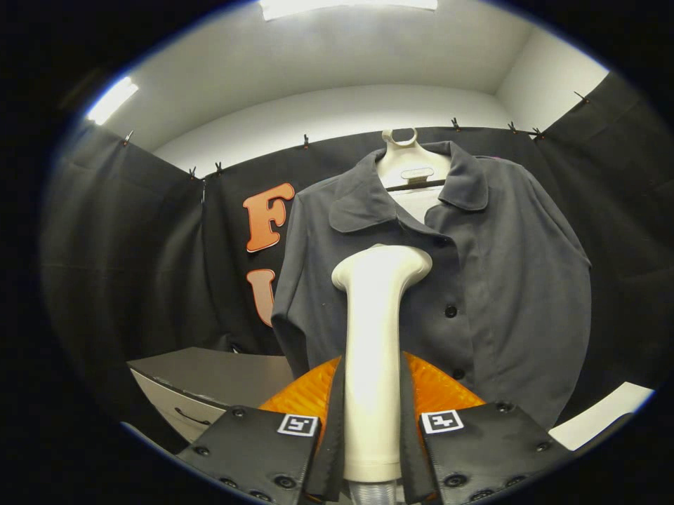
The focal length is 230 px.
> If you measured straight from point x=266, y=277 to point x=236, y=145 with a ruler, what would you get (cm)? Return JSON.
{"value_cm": 129.6}
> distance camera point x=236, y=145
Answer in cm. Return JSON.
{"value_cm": 151.0}
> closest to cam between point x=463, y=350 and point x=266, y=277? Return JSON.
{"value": "point x=463, y=350"}
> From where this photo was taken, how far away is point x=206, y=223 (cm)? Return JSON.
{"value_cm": 118.3}
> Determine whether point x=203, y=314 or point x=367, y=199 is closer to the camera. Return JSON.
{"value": "point x=367, y=199"}
